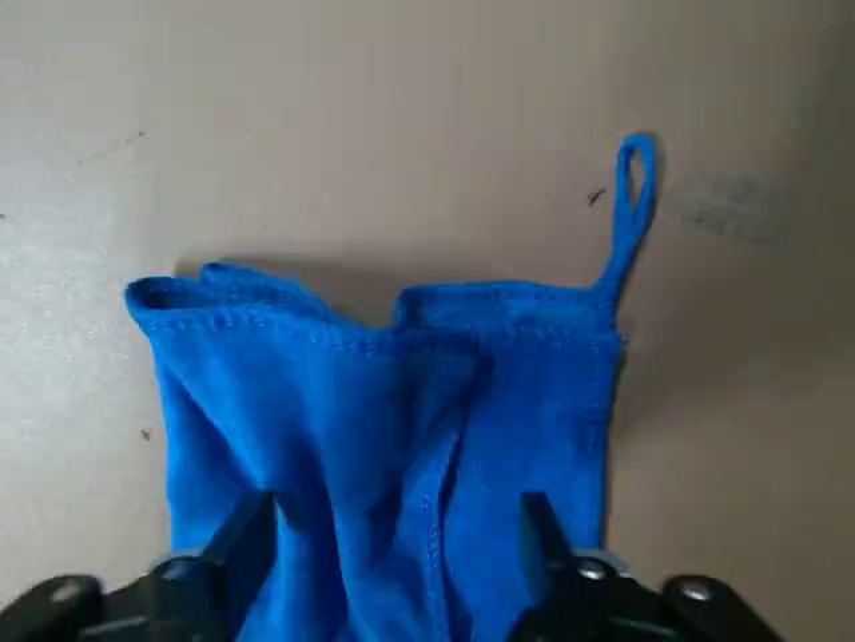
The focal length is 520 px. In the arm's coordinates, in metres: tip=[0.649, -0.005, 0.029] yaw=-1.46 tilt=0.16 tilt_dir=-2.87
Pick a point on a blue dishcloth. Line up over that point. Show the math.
Blue dishcloth: at (388, 440)
Going straight down, the gripper lands at: (401, 492)
Offset right in the picture ≈ -0.004 m
Offset up in the picture ≈ 0.023 m
Picture right, in the arm's axes = (cos(yaw), sin(yaw)) = (cos(-1.46), sin(-1.46)) = (0.111, -0.994)
Picture up, in the arm's axes = (-sin(yaw), cos(yaw)) = (0.994, 0.111)
Move = offset right · picture right + offset up · picture up = -0.004 · (0.111, -0.994) + 0.023 · (0.994, 0.111) = (0.022, 0.007) m
Target = tip + move = (0.649, -0.005) + (0.022, 0.007) = (0.671, 0.002) m
Distance to move = √(0.022² + 0.007²) = 0.023 m
Lined up to begin with (within 0.02 m)? 0.023 ≥ 0.02, so no
